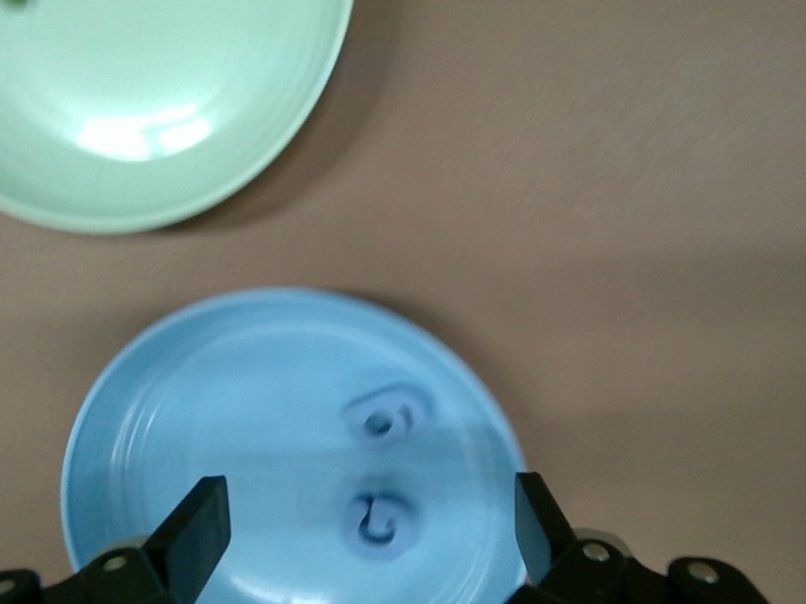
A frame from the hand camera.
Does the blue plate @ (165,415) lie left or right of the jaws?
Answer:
left
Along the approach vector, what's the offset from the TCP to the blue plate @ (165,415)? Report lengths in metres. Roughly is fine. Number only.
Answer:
0.05
